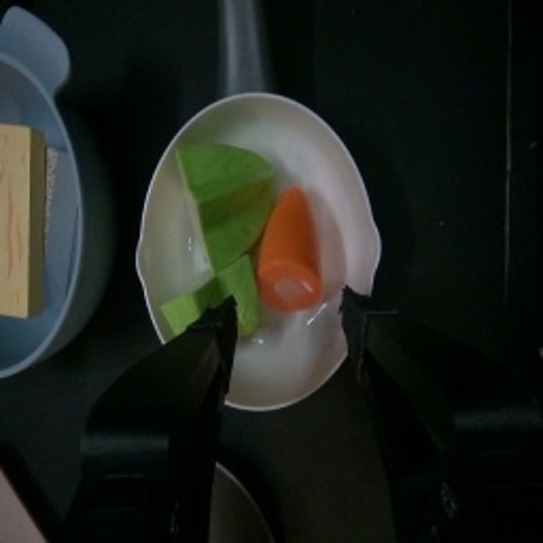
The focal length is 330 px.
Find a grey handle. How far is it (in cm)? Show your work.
Pixel: (244, 60)
Opposite edges: (219, 48), (266, 48)
Span in pixels = 266 - 219 = 47 px
True span ≈ 2.4 cm
Depth = focal length · true span / span in pixels = 330 · 2.4 / 47 = 16.9 cm
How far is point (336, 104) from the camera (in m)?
0.180
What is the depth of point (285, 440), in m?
0.192
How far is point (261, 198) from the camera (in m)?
0.173
